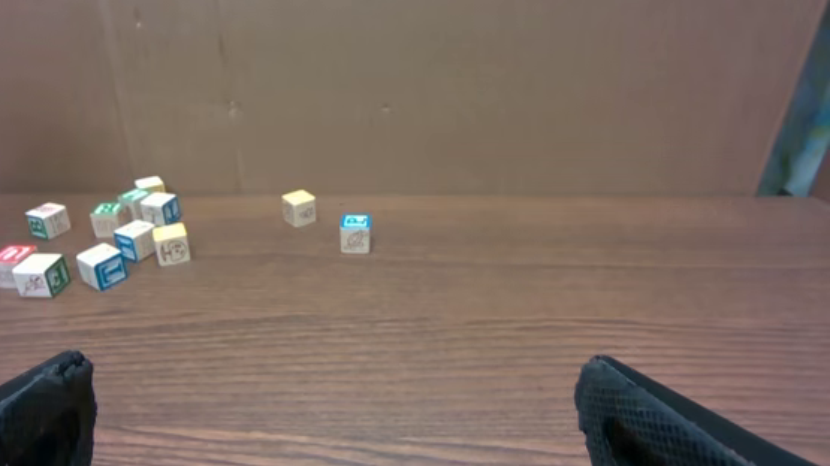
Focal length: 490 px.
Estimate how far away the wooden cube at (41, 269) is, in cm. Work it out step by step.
Real span ≈ 3.9 cm
Endpoints: (40, 295), (42, 254)
Span in the image = √((42 − 40)² + (295 − 254)²) = 41 px
Distance = focal length × real span ÷ span in the image = 490 × 3.9 ÷ 41 = 46.6 cm
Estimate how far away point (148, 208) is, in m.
0.555
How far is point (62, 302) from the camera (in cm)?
43.3
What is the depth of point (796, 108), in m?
0.553
